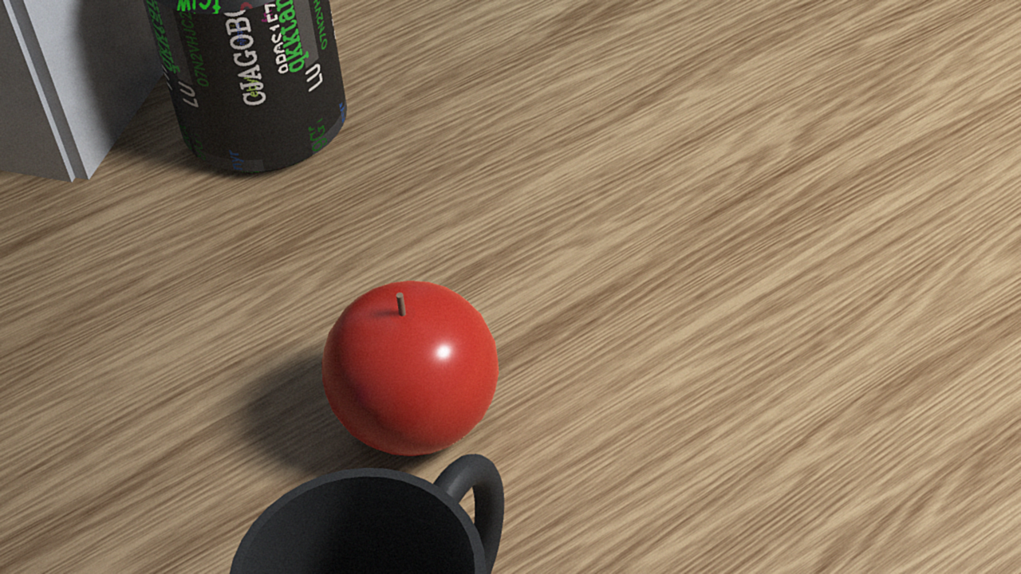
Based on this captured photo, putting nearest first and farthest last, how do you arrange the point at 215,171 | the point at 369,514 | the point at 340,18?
1. the point at 369,514
2. the point at 215,171
3. the point at 340,18

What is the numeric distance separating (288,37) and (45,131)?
0.127m

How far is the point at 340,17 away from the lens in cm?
73.5

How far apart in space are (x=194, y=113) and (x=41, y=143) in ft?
0.248

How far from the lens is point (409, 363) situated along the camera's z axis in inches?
19.47

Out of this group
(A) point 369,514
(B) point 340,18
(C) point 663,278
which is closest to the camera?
(A) point 369,514

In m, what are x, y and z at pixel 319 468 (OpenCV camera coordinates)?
(-0.075, 0.071, 0.535)

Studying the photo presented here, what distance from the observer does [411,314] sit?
504 mm

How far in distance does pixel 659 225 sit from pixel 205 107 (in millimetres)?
212

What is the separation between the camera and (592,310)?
1.919ft

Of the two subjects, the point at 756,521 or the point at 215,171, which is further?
the point at 215,171

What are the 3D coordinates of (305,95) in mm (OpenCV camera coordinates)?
(-94, -88, 626)

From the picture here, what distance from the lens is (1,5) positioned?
0.580 meters

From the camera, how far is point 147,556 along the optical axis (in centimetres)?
51.1

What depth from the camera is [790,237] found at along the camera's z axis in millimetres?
609

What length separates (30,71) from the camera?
606 millimetres

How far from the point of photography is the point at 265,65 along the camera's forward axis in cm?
60.3

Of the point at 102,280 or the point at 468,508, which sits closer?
the point at 468,508

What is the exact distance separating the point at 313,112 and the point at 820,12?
0.276 meters

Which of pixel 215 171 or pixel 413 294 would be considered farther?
pixel 215 171

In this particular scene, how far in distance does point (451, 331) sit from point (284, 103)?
0.572 ft

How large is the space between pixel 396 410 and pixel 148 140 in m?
0.251

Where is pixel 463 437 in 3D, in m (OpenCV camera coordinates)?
(-0.018, 0.058, 0.526)
